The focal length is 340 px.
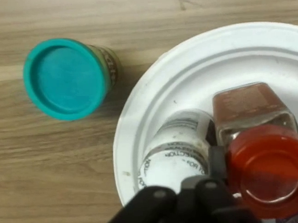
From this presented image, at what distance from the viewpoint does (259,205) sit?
147 millimetres

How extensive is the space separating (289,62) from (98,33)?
141 mm

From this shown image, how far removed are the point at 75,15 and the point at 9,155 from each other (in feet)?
0.439

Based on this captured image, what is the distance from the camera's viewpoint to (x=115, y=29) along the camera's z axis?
26.0 cm

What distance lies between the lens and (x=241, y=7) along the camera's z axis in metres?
0.233

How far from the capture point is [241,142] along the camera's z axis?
148mm

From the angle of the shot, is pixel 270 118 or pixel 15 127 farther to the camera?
pixel 15 127

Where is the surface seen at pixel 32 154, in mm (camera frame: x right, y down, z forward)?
(-96, 37, 305)

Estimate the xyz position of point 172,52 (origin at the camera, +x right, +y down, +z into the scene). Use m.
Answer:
(0.017, -0.040, 0.233)

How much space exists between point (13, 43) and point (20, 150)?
0.290 ft

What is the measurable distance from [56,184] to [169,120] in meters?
0.129

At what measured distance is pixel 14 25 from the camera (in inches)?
10.96

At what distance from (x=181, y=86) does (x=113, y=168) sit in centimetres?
9.5

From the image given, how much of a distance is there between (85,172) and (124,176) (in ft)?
0.146

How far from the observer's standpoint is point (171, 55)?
233 mm

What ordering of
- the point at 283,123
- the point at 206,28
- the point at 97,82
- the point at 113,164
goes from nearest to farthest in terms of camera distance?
the point at 283,123 < the point at 97,82 < the point at 206,28 < the point at 113,164

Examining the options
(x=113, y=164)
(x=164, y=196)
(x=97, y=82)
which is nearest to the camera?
(x=164, y=196)

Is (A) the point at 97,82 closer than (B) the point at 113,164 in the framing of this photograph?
Yes

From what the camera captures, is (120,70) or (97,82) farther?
(120,70)

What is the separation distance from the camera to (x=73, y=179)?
0.302m

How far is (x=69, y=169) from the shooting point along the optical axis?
11.81 inches

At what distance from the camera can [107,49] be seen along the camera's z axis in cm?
25.5

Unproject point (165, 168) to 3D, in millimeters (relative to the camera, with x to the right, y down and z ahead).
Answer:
(9, 31, 187)
